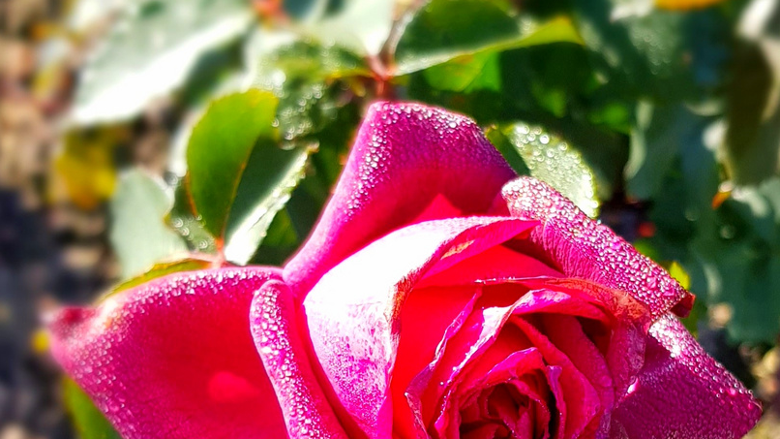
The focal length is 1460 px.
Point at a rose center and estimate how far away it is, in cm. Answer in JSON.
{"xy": [507, 431], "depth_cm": 20.5}
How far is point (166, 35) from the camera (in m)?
0.369
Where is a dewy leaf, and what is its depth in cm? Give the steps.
Position in the image: (470, 31)
Edges: (399, 40), (570, 23)
Apparent size = √((570 - 399)² + (40 - 23)²) = 172 px
Real size ≈ 3.2 cm
Depth = focal length · real size / apparent size = 1460 · 3.2 / 172 = 27.2 cm
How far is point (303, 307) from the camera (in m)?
0.215
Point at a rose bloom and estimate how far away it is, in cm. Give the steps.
Position in the image: (416, 385)
Edges: (61, 364), (756, 406)
Apparent size = √((756 - 61)² + (406 - 364)²) = 696 px
Real size ≈ 10.0 cm
Depth = focal length · real size / apparent size = 1460 · 10.0 / 696 = 21.0 cm
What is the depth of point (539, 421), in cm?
20.5
